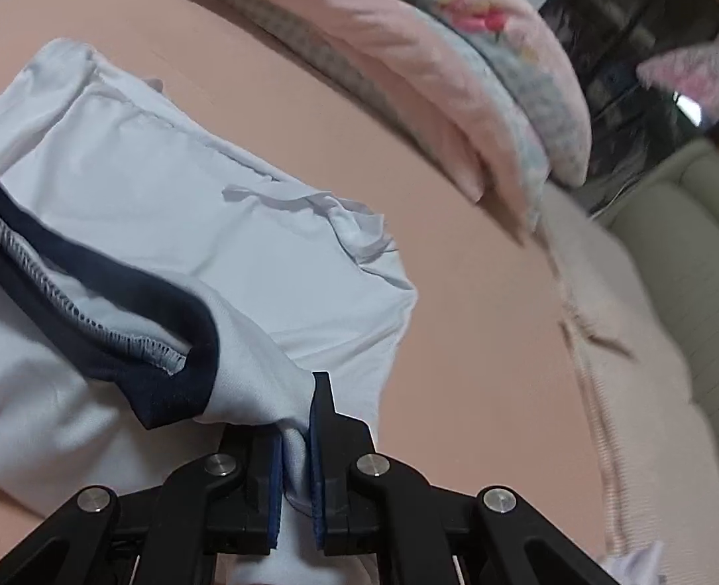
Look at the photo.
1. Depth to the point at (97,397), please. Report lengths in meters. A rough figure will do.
0.09 m
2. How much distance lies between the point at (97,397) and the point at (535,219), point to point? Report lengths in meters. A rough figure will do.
0.67 m
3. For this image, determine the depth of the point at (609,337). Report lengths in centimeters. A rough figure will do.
59 cm
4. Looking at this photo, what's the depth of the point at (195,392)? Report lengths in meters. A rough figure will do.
0.08 m
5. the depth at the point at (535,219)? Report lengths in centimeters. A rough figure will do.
63 cm
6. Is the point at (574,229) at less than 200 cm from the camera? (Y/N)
Y
